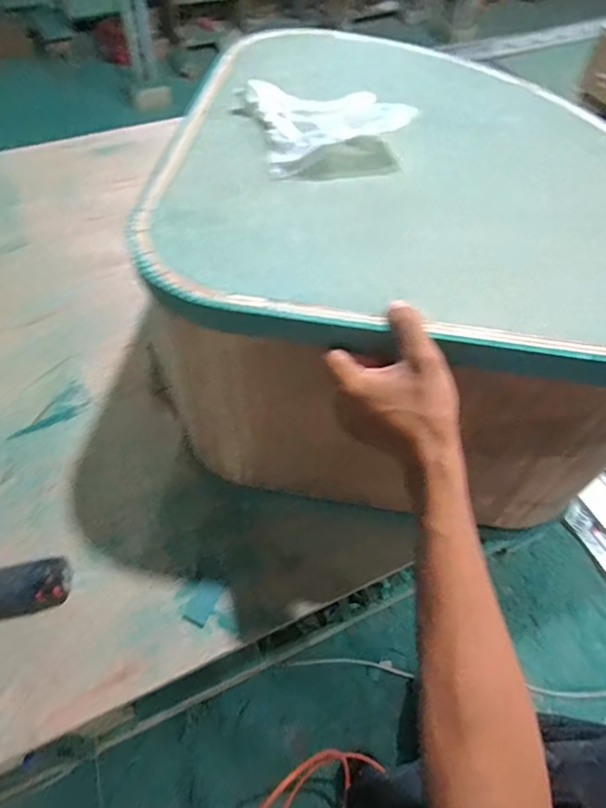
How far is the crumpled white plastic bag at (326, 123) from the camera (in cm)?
55.4
